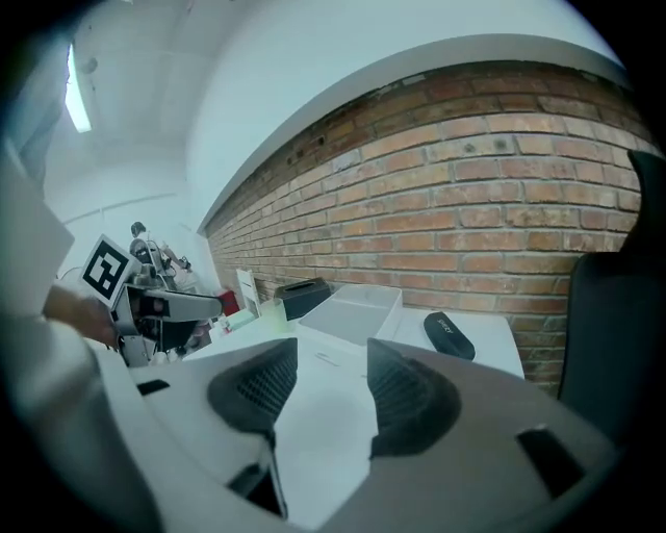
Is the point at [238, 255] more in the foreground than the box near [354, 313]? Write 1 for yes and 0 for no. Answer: 0
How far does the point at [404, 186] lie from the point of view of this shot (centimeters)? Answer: About 38.9 centimeters.
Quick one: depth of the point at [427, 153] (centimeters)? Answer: About 32.4 centimeters.
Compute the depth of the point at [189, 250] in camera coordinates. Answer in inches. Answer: About 75.0 inches.
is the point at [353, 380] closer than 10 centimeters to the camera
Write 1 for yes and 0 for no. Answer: 0
